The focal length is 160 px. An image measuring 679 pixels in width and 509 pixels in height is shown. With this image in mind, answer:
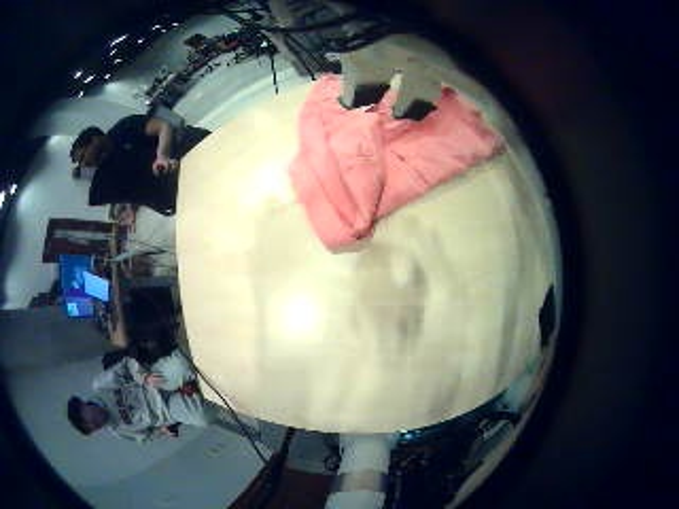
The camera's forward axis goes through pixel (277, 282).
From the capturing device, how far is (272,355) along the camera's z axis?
26.5 centimetres

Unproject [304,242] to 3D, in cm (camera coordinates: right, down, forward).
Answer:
(4.1, -6.0, 23.4)

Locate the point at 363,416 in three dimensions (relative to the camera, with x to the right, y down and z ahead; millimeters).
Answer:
(146, 229, 194)

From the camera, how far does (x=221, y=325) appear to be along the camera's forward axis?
1.041 feet

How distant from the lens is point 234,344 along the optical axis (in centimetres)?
30.4

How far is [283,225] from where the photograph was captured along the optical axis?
0.248 m

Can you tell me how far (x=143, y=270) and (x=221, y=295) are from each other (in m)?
2.628

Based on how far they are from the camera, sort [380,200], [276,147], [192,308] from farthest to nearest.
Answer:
[192,308] → [276,147] → [380,200]

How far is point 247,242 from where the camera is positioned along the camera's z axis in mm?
280

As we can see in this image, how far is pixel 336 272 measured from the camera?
21.6cm

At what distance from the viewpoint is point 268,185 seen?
0.843 feet

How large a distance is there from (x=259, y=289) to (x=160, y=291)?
6.745ft

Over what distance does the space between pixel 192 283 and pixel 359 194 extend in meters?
0.377

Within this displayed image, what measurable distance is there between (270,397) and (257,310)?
0.596ft

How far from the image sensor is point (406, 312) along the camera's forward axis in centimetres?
17.5

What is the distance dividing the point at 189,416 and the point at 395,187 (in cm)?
139.3

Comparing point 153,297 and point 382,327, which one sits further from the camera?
point 153,297

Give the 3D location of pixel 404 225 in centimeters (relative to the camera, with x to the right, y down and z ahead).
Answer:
(17.1, -7.6, 17.1)

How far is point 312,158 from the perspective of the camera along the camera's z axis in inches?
8.28

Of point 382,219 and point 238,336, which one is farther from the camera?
point 238,336

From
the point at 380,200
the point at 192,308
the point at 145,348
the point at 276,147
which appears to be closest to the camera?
the point at 380,200

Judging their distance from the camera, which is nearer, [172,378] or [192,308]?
[192,308]

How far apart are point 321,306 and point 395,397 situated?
0.197m
